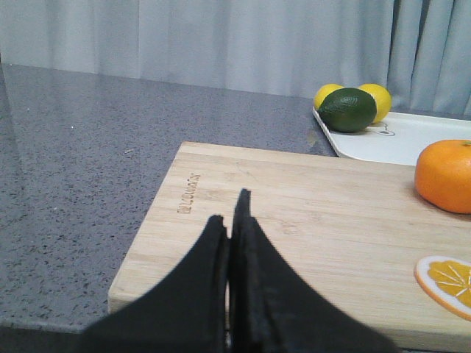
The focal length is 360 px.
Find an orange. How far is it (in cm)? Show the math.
Location: (442, 182)
Endpoints: (442, 140), (442, 208)
Apparent size = 208 - 140 = 68 px
Real size ≈ 6.1 cm
Distance from the camera = focal length · real size / apparent size = 360 · 6.1 / 68 = 32.3 cm
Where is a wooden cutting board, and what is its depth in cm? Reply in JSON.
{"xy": [349, 222], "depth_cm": 28.0}
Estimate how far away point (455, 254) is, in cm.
25.5
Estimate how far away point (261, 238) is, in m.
0.10
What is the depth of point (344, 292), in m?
0.21
